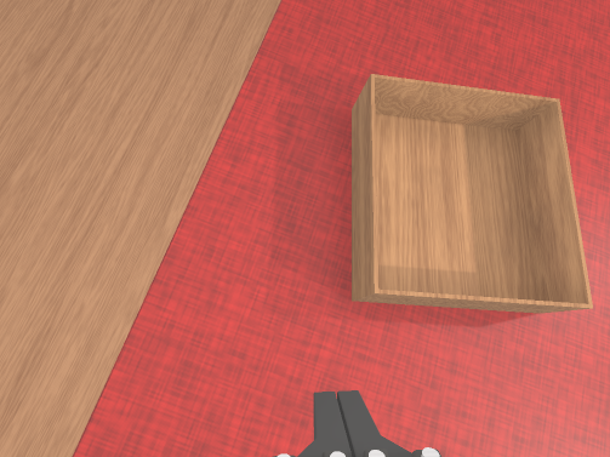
closer to camera: the spot at (35,84) or the bin near (463,200)? bin near (463,200)
What's the distance to the spot at (53,262) from the camera position? (Unit: millimeters) 1175
Are the camera and the spot at (532,146) separated by more than 620mm? Nope
Now determine: the spot at (142,400) or the spot at (245,96), which is farther from the camera? spot at (245,96)
Give me the depth of the spot at (554,66). (Unit: millimeters) 518
What's the camera's distance to the spot at (591,407)? (Unit: millimeters) 387
Distance, the spot at (554,66) to the bin near (463,200)? (Unit: millimeters) 246
